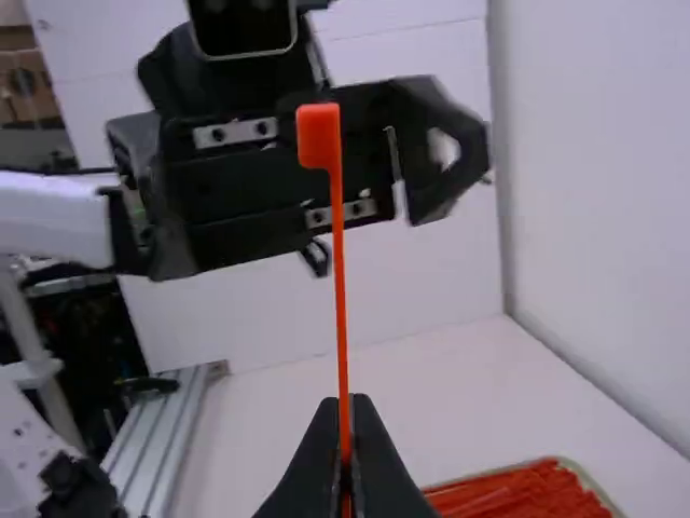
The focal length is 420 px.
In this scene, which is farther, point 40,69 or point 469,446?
point 40,69

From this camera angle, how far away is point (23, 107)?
2.156m

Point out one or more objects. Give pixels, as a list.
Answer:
- tie [337,302]

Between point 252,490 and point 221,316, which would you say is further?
point 221,316

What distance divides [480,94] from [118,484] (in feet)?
2.922

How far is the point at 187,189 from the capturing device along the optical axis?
0.604 feet

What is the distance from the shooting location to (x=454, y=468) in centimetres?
56.6

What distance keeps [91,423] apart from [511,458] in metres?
1.700

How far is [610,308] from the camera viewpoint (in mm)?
651

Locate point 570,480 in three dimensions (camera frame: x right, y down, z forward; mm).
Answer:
(275, 266, 513)

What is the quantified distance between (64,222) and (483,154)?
26.0 centimetres

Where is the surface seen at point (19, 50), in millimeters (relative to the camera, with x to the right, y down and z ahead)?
(-1629, -1066, 2093)

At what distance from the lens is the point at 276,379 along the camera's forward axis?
0.846 m

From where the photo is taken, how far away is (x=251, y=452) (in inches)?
25.89

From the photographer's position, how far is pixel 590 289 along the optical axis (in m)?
0.689

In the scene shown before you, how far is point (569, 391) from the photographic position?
68.1cm

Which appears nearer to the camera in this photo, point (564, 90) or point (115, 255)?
point (115, 255)

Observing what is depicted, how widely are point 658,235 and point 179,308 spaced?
2.636ft
